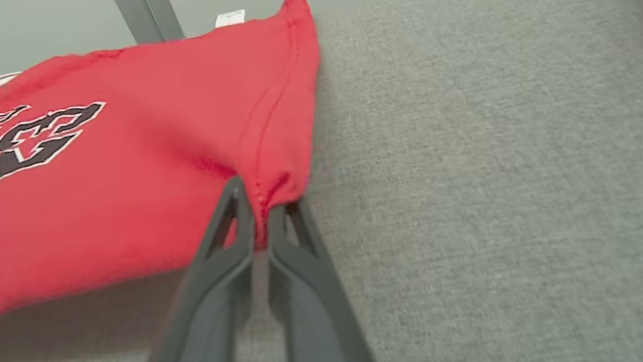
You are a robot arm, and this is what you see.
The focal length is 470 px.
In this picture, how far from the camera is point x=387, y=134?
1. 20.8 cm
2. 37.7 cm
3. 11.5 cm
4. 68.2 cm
1
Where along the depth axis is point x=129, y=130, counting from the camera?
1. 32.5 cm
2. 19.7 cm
2
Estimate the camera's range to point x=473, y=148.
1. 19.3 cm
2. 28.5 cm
1
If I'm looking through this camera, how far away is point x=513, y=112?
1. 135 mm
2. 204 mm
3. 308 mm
2
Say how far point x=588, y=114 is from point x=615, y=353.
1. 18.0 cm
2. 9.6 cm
2
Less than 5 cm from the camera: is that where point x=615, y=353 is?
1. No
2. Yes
1
